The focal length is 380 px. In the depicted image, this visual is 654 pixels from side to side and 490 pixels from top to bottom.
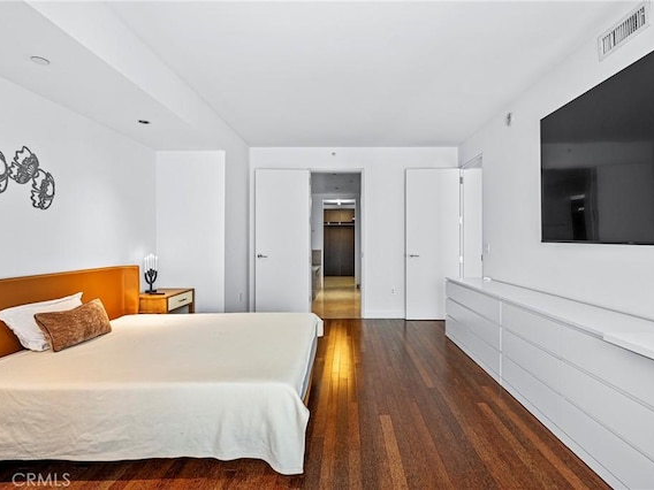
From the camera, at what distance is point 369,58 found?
2957 mm

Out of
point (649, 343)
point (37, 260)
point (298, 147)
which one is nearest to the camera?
point (649, 343)

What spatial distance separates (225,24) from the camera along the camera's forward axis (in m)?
2.50

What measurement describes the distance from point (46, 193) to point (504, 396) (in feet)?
12.6

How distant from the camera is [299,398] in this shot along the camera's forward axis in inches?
75.3

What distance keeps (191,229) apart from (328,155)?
7.82ft

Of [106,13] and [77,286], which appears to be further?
[77,286]

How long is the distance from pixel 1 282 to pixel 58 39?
60.6 inches

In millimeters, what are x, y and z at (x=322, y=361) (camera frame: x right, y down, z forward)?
(-41, 1153, 3732)

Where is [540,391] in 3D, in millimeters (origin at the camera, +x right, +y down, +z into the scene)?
(1426, 981, 2528)

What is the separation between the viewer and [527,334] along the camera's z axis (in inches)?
105

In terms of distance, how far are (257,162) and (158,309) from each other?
2887 millimetres

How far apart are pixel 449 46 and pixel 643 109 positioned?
1311mm

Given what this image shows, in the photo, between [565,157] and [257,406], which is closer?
[257,406]

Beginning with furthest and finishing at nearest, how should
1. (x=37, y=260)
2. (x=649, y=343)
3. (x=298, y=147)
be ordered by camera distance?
(x=298, y=147)
(x=37, y=260)
(x=649, y=343)

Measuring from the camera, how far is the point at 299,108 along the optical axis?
13.5 feet

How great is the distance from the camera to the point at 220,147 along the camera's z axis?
4.64 meters

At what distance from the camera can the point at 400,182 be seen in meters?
5.86

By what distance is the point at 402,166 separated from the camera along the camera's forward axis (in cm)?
586

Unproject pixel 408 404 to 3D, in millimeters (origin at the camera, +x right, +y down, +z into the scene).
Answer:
(594, 1168, 2772)

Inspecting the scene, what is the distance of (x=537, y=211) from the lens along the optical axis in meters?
3.39

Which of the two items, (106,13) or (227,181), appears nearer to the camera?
(106,13)

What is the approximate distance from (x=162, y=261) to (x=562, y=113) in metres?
4.45
